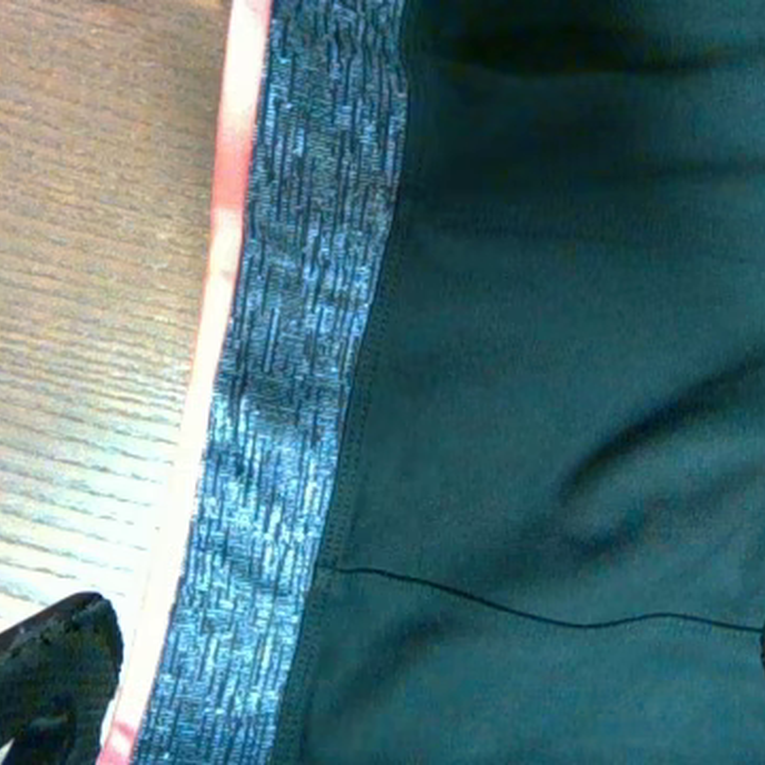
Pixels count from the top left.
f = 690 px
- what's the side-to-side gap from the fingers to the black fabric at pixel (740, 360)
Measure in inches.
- 3.7 inches to the right
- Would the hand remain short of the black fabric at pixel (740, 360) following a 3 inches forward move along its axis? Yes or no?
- yes
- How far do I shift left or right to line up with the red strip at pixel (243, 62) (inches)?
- 2.1 inches to the left
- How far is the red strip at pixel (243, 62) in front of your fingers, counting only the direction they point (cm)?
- approx. 13.5 centimeters
